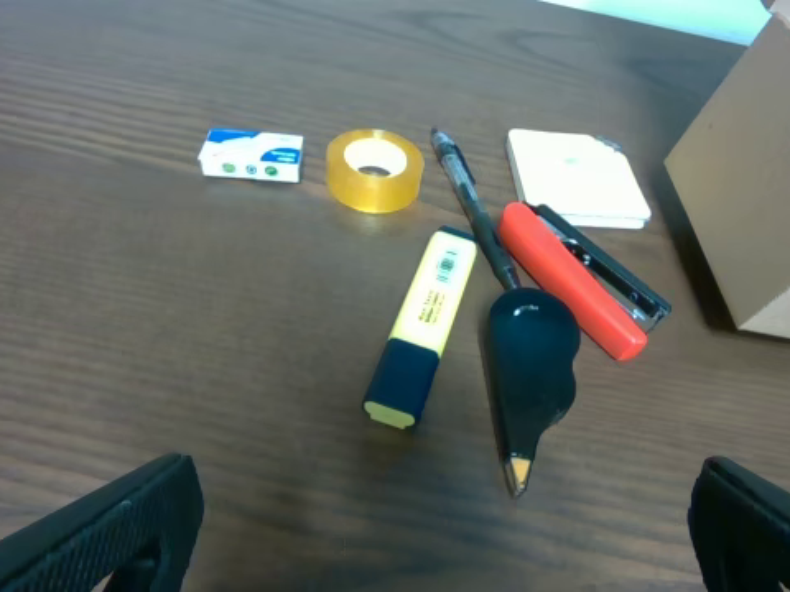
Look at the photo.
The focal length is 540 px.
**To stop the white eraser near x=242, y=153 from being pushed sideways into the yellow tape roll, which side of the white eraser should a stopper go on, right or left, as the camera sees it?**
Right

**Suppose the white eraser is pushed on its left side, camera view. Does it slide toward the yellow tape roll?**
Yes

